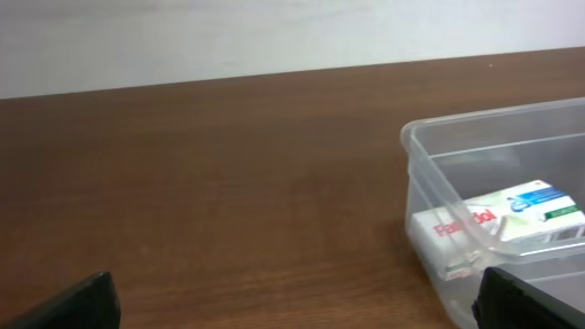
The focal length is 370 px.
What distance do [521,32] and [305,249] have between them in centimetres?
55.1

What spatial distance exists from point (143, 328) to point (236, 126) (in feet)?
0.91

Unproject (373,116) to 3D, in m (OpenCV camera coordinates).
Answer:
(0.106, -0.063, 0.485)

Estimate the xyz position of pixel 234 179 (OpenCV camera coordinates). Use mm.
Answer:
(-62, 16, 398)

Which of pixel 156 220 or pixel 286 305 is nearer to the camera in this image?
pixel 286 305

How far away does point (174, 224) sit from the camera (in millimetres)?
351

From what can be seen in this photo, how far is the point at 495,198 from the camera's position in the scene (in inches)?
11.84

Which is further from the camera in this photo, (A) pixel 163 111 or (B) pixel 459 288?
(A) pixel 163 111

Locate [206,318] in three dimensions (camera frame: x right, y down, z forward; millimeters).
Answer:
(-62, 111, 271)

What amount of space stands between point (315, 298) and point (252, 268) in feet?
0.19

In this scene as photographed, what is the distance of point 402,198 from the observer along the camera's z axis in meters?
0.36

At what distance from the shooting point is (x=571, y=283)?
21.3cm

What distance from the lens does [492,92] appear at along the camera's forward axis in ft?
1.69

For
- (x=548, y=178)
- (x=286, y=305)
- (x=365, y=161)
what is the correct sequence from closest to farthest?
(x=286, y=305) < (x=548, y=178) < (x=365, y=161)

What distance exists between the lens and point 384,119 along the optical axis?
1.558 ft

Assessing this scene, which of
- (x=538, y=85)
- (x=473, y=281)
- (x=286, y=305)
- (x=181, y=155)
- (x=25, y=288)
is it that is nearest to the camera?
(x=473, y=281)

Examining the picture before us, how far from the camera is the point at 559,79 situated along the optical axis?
0.53 meters

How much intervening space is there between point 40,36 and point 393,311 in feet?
2.00

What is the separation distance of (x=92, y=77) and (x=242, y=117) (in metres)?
0.28

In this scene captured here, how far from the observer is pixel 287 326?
10.31 inches

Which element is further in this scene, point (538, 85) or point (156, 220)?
point (538, 85)

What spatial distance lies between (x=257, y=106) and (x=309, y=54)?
0.468 feet

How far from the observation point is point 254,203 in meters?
0.36
